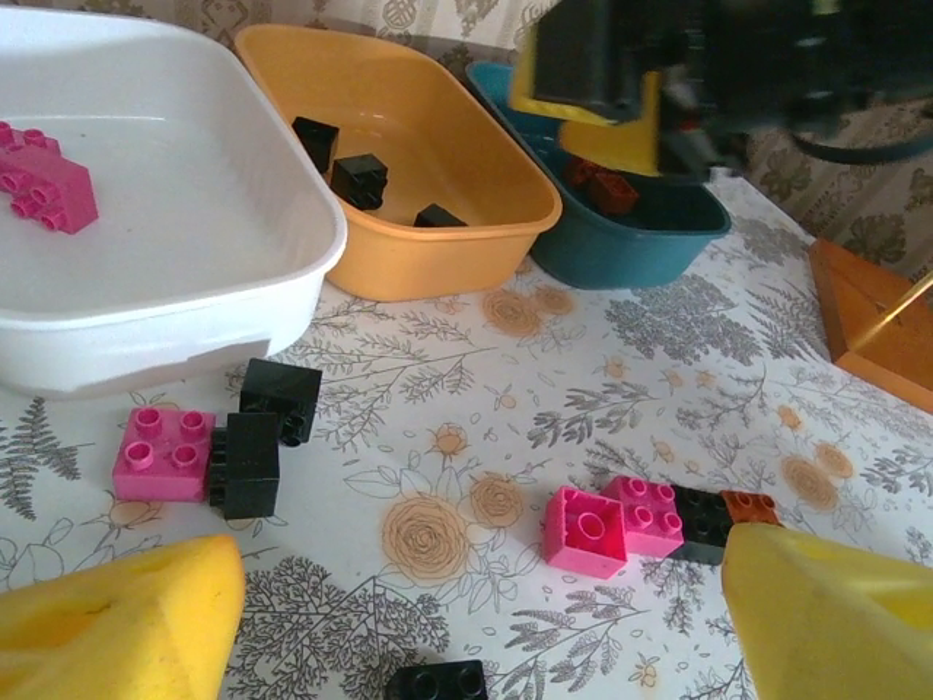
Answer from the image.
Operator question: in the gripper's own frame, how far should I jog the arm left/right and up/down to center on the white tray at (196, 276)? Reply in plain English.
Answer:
Shift 15.1 cm left and 2.5 cm down.
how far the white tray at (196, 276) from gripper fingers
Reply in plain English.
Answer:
About 26.9 cm straight-line.
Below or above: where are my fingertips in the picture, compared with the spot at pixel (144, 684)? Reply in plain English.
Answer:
The fingertips appear above the spot at pixel (144, 684) in the picture.
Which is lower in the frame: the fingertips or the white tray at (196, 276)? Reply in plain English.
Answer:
The fingertips are lower in the frame.
